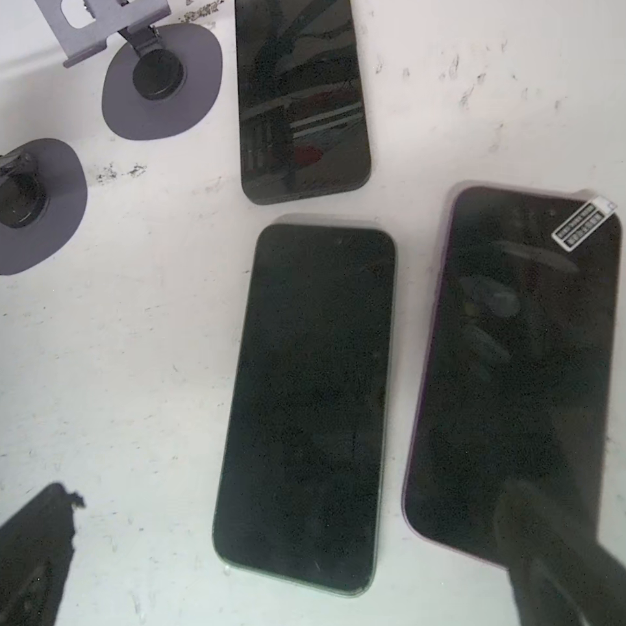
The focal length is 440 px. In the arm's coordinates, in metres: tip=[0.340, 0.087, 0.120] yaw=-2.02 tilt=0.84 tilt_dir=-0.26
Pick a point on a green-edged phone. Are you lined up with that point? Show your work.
Green-edged phone: pixel (310, 405)
Going straight down, the gripper lands at: (335, 466)
Offset right in the picture ≈ -0.010 m
Offset up in the picture ≈ 0.023 m
Picture right, in the arm's axes = (cos(yaw), sin(yaw)) = (cos(-2.02), sin(-2.02)) = (-0.434, -0.901)
Picture up, in the arm's axes = (-sin(yaw), cos(yaw)) = (0.901, -0.434)
Move = offset right × picture right + offset up × picture up = -0.010 × (-0.434, -0.901) + 0.023 × (0.901, -0.434) = (0.025, -0.001) m
Target = tip + move = (0.340, 0.087) + (0.025, -0.001) = (0.365, 0.086) m
Distance to move = √(0.025² + (-0.001)²) = 0.025 m
Lined up (within 0.02 m)? 0.025 ≥ 0.02, so no
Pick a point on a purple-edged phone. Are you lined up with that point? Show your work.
Purple-edged phone: pixel (520, 359)
Going straight down, the gripper lands at: (335, 466)
Offset right in the picture ≈ 0.081 m
Offset up in the picture ≈ 0.040 m
Picture right, in the arm's axes = (cos(yaw), sin(yaw)) = (cos(-2.02), sin(-2.02)) = (-0.434, -0.901)
Picture up, in the arm's axes = (-sin(yaw), cos(yaw)) = (0.901, -0.434)
Move = offset right × picture right + offset up × picture up = 0.081 × (-0.434, -0.901) + 0.040 × (0.901, -0.434) = (0.001, -0.090) m
Target = tip + move = (0.340, 0.087) + (0.001, -0.090) = (0.341, -0.003) m
Distance to move = √(0.001² + (-0.090)²) = 0.090 m
Lined up (within 0.02 m)? 0.090 ≥ 0.02, so no
